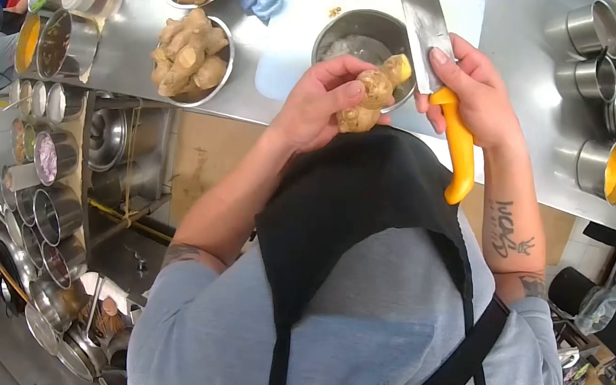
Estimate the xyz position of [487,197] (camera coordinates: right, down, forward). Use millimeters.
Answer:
(226, 9, 309)

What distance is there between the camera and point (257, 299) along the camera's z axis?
196 mm

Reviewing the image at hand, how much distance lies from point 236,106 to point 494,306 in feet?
1.681

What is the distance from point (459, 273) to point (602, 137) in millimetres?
707

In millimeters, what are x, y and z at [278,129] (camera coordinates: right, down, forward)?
(-33, -68, 304)

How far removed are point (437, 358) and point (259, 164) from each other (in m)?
0.268

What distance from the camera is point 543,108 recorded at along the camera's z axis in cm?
45.0

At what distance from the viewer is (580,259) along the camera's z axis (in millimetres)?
1369

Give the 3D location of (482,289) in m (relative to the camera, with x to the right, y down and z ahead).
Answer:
(0.156, 0.092, 0.214)

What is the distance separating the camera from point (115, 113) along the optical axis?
2.973ft

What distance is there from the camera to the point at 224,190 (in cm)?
34.1

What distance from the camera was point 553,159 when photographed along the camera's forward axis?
1.583 ft

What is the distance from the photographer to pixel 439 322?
181 mm

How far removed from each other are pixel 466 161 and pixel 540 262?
7.46 inches

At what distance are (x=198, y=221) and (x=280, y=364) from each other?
236 mm

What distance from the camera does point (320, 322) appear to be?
0.181 meters

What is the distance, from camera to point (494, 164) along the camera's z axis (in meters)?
0.269
